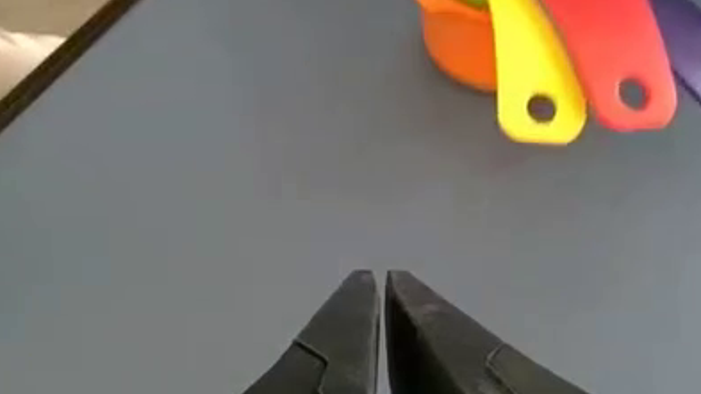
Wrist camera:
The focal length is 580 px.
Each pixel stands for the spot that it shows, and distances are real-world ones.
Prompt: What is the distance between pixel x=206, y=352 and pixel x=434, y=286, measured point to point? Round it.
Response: ~4 inches

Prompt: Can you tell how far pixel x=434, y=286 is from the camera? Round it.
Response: ~9 inches

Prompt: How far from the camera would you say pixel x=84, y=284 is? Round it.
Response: ~9 inches

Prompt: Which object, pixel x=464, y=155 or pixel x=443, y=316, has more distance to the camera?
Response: Pixel x=464, y=155

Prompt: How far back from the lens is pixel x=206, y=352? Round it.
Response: ~9 inches

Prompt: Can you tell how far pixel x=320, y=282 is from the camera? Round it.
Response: ~9 inches

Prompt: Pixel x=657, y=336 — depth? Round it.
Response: ~8 inches

